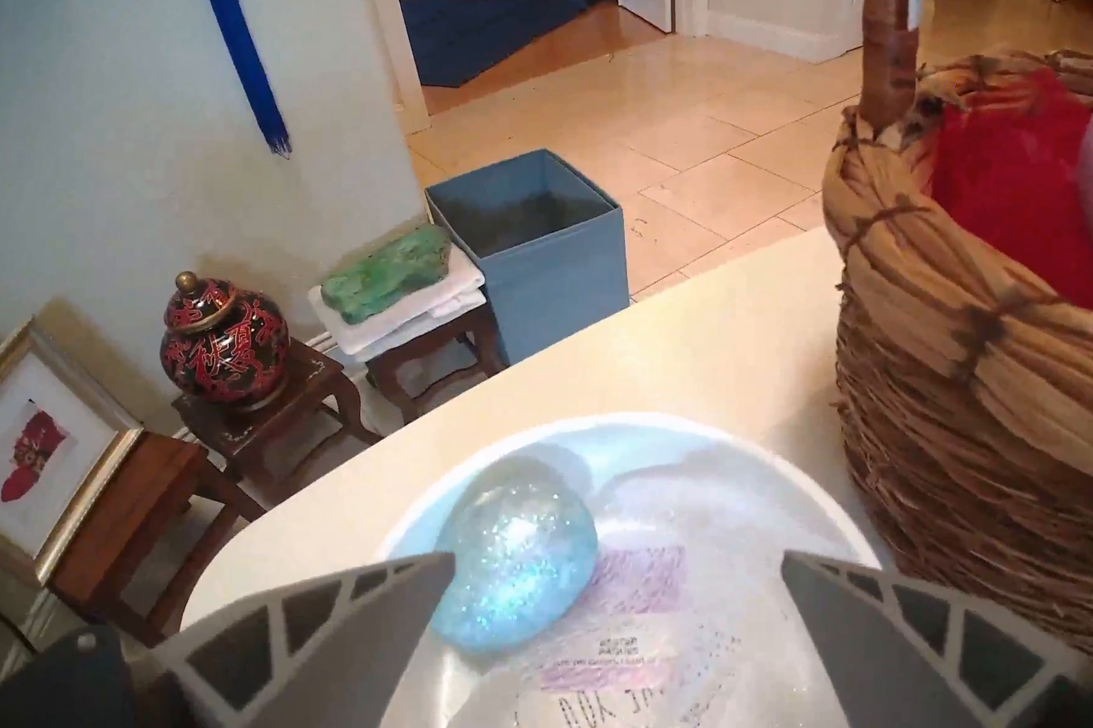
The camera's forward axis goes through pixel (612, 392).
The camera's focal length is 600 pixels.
Write the position of the red jar relative to the camera as x, y, z, in centimetres, using the axes x forward, y right, z up.
(89.7, -62.1, 8.8)
Roughly where is the blue glitter egg relative to the camera, in centimetres? Use x forward, y right, z up for the axes and give x, y, z.
(15.8, -2.7, -3.6)
